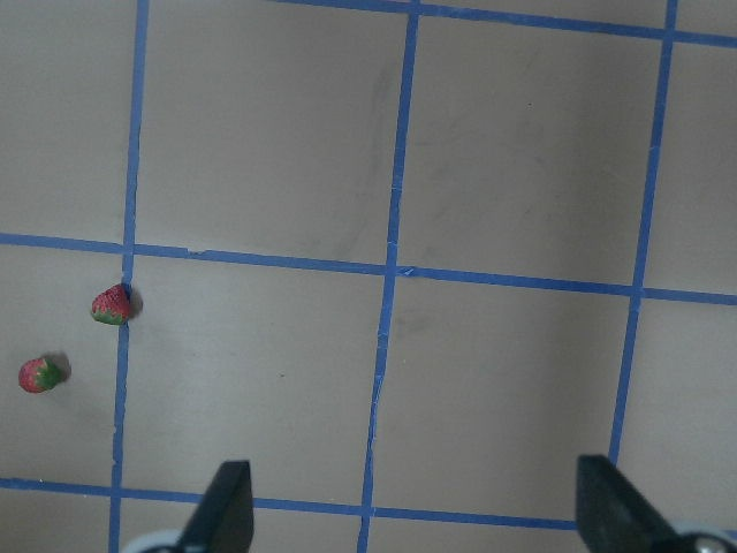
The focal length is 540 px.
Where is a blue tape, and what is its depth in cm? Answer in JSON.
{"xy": [666, 52], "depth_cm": 48.8}
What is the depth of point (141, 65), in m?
0.478
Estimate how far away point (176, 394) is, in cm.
50.6
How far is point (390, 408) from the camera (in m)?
0.512
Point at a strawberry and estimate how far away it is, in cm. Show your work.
Location: (111, 305)
Opposite edges: (110, 288), (110, 324)
Size in the image = 324 - 288 = 36 px
True size ≈ 3.2 cm
Distance from the camera = focal length * true size / size in the image = 540 * 3.2 / 36 = 48.0 cm
